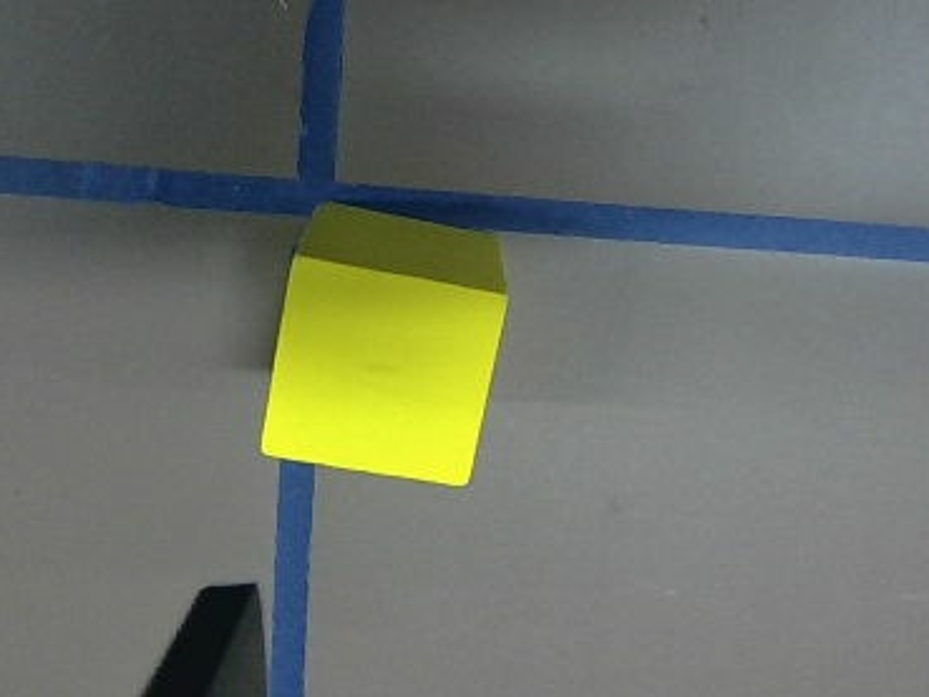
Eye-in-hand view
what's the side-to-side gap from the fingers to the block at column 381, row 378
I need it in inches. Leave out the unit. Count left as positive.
+1.7
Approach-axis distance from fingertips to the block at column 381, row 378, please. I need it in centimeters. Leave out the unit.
10.2
